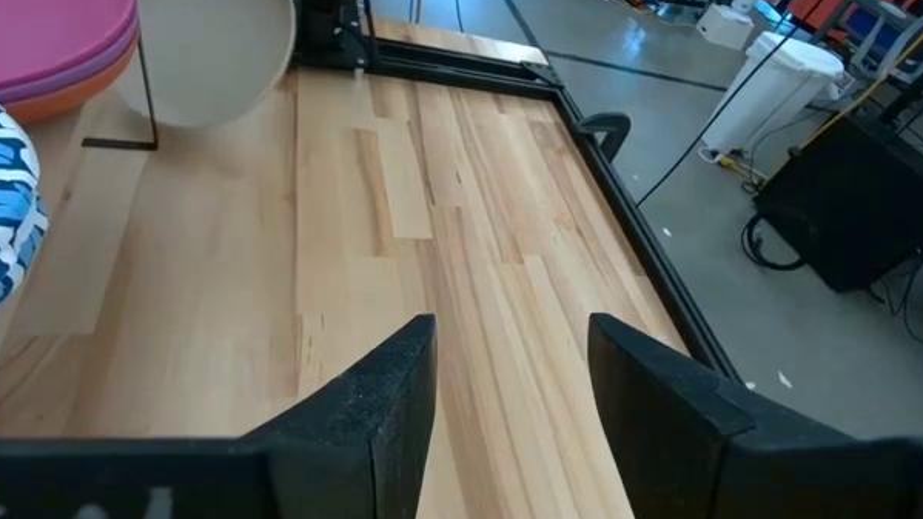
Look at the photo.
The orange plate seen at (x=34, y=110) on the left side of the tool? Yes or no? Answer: yes
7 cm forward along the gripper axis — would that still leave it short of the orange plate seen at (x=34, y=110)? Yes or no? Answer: yes
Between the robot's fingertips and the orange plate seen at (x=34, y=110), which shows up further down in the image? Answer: the robot's fingertips
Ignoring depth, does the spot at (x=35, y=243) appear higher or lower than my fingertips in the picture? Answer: higher
